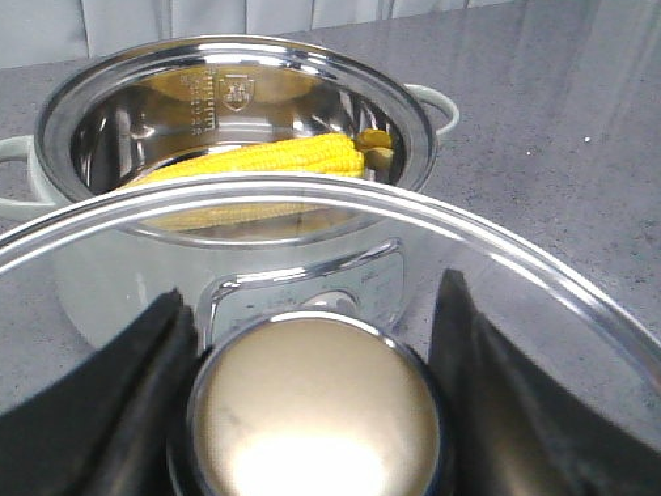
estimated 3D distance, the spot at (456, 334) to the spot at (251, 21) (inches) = 29.2
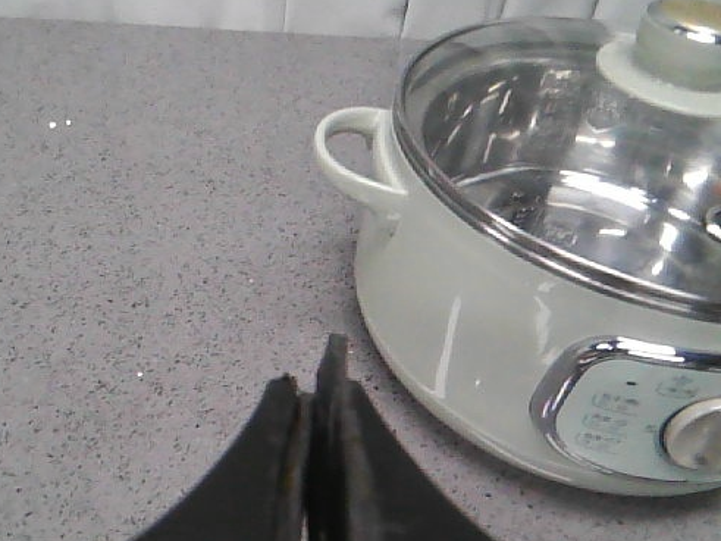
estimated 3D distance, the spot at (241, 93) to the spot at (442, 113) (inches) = 10.8
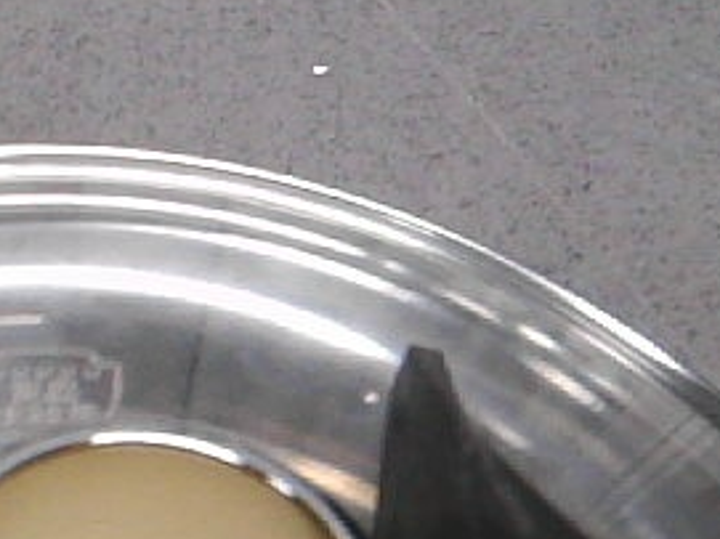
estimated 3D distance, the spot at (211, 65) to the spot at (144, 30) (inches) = 1.2
